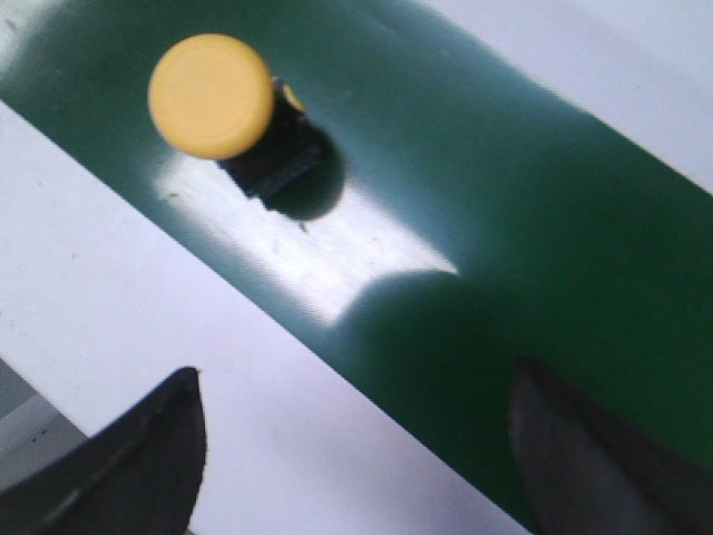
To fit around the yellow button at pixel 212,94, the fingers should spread 0.029 meters.
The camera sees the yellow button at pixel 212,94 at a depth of 0.127 meters.
